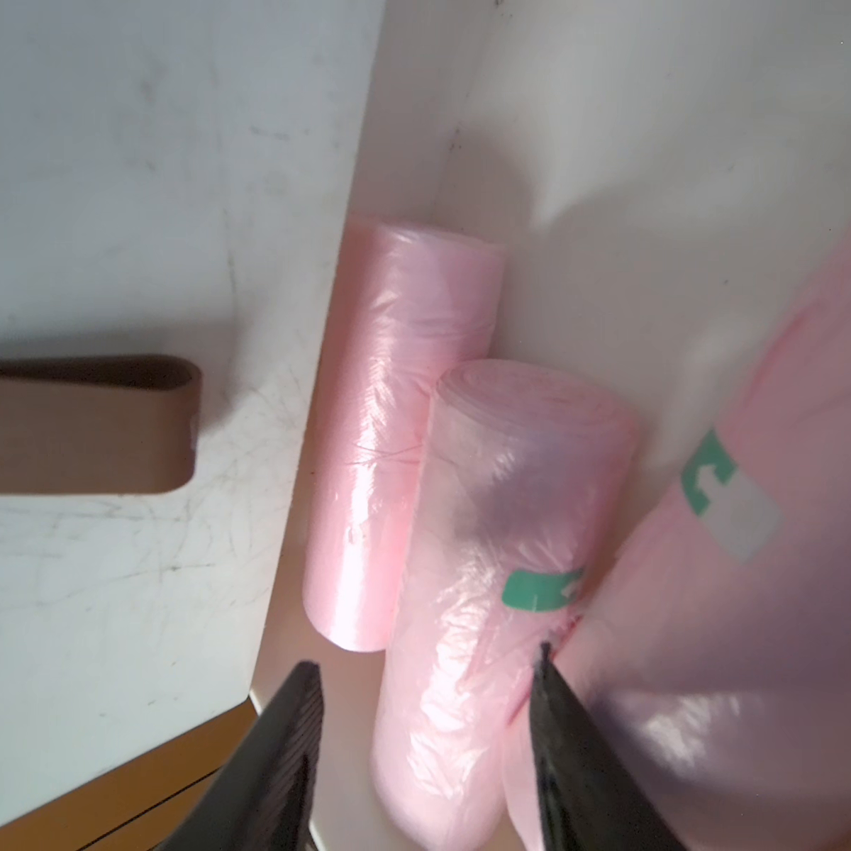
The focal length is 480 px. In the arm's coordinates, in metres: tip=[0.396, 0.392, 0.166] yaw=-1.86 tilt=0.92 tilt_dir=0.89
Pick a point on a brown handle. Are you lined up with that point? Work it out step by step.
Brown handle: pixel (57, 423)
Going straight down, the gripper lands at: (493, 649)
Offset right in the image: about -0.025 m
Offset up in the image: about 0.052 m
Image right, in the arm's axes = (cos(yaw), sin(yaw)) = (cos(-1.86), sin(-1.86)) = (-0.285, -0.958)
Image up, in the arm's axes = (-sin(yaw), cos(yaw)) = (0.958, -0.285)
Move = offset right * image right + offset up * image up = -0.025 * (-0.285, -0.958) + 0.052 * (0.958, -0.285) = (0.057, 0.009) m
Target = tip + move = (0.396, 0.392) + (0.057, 0.009) = (0.453, 0.401) m
Length of the move = sqrt(0.057^2 + 0.009^2) = 0.058 m
Lined up (within 0.02 m)? 0.058 >= 0.02, so no
